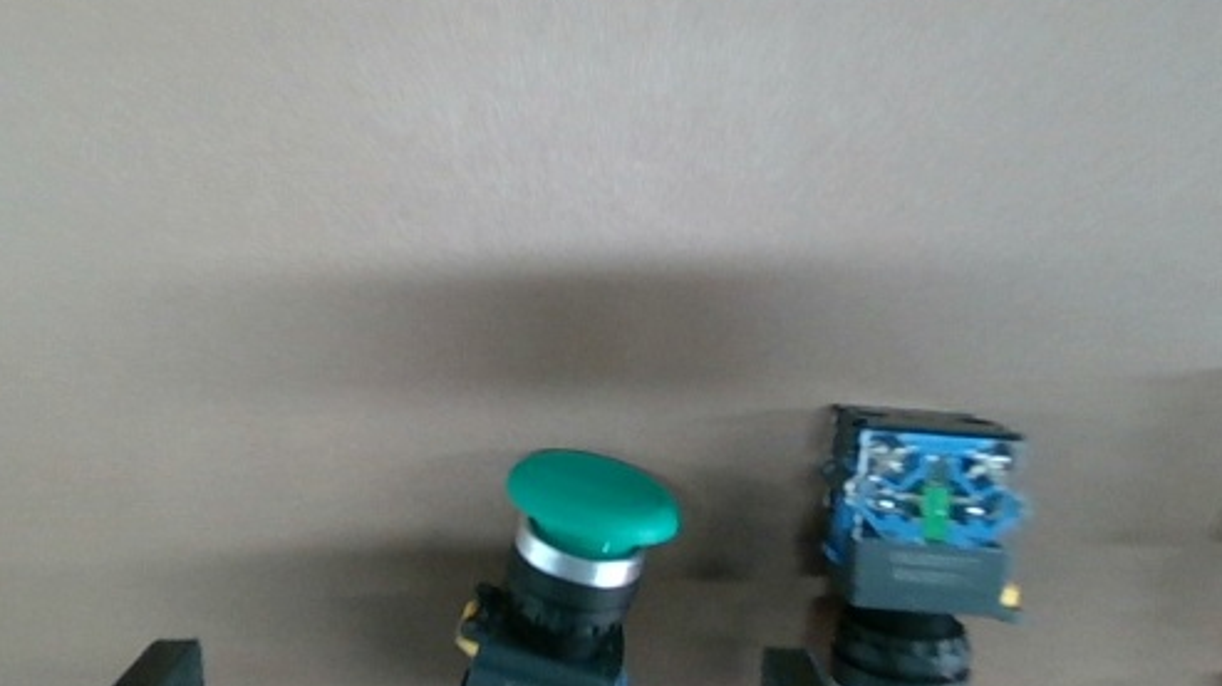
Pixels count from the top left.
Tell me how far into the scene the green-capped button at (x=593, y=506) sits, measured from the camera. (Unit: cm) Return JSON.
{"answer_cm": 20.4}
